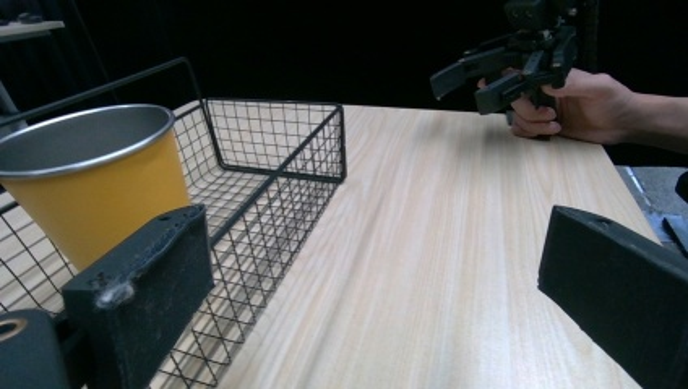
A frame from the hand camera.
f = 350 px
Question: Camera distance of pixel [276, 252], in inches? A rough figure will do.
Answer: Close to 11 in.

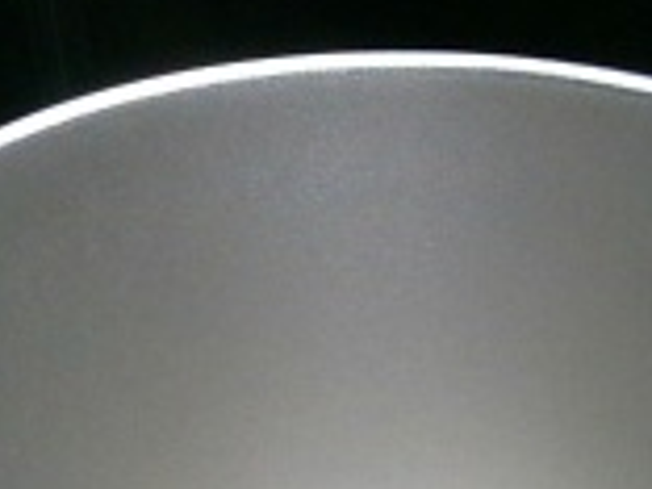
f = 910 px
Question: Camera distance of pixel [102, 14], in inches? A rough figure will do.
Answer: Close to 63 in.

